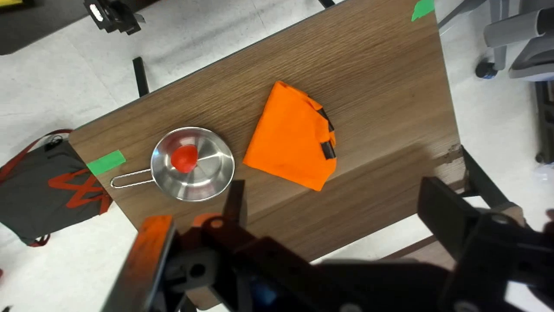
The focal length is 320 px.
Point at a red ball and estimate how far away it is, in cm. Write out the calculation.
Position in the image: (185, 158)
Opposite edges: (184, 145), (184, 173)
Apparent size = 173 - 145 = 28 px
Actual size ≈ 4.7 cm
Depth = focal length × actual size / apparent size = 320 × 4.7 / 28 = 53.7 cm
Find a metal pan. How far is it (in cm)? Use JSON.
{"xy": [217, 173], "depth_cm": 57.1}
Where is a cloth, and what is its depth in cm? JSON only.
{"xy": [290, 139], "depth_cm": 56.4}
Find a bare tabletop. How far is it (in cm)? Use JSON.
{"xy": [380, 86], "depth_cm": 56.0}
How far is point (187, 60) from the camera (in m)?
1.119
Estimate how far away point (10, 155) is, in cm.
114.9
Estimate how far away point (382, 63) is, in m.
0.545
